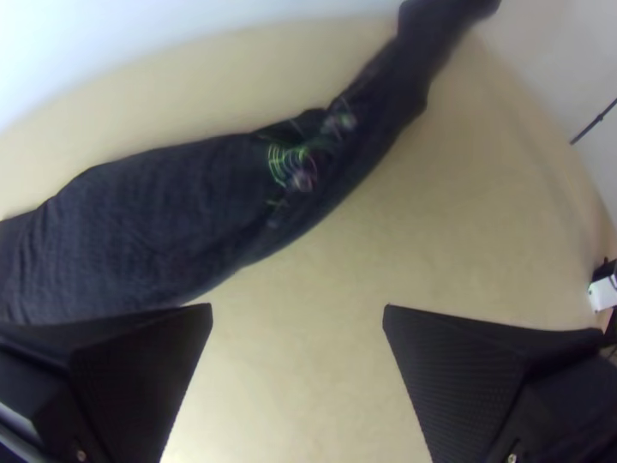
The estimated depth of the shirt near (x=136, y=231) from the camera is 8.7 in.
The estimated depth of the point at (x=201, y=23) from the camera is 17.1 in.
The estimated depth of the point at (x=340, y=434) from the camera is 8.3 in.
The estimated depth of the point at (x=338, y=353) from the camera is 9.4 in.
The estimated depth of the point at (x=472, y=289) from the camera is 11.3 in.
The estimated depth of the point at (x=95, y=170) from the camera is 9.2 in.
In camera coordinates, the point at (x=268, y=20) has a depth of 19.7 in.
